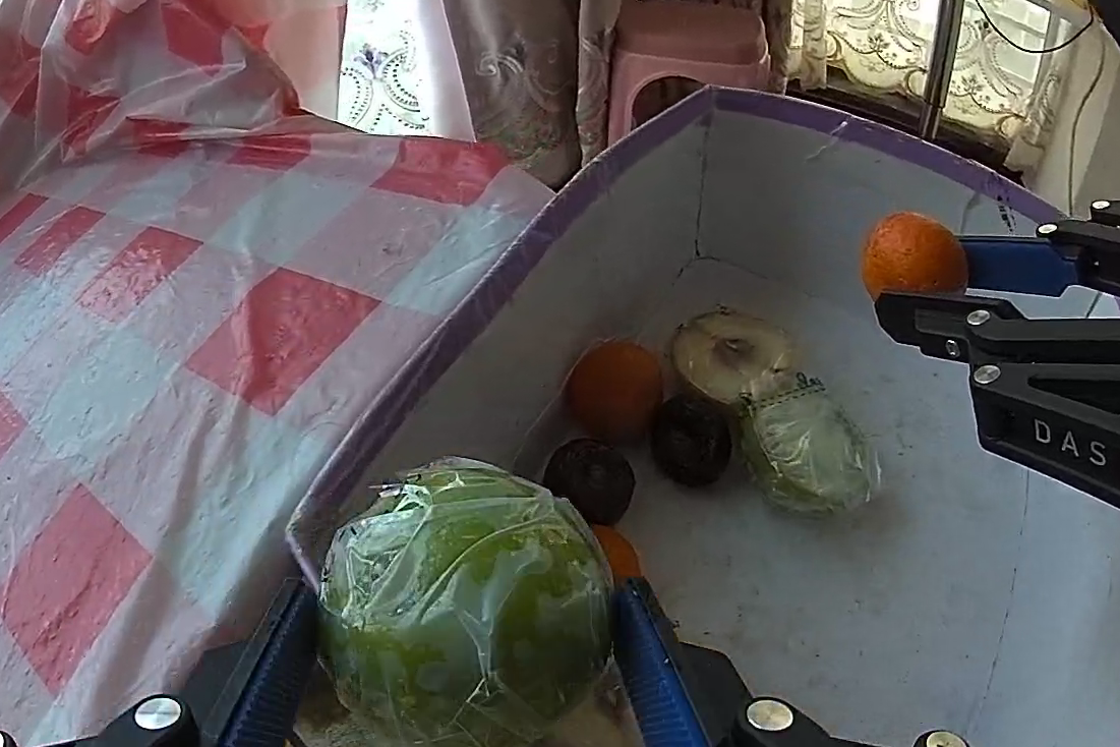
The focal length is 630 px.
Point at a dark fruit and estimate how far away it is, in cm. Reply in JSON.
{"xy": [585, 471], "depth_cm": 25.5}
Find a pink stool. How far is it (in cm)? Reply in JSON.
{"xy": [709, 44], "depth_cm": 84.5}
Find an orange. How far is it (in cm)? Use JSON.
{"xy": [912, 250], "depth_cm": 14.9}
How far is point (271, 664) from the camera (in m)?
0.090
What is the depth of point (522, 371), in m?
0.241
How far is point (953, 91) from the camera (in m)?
1.093
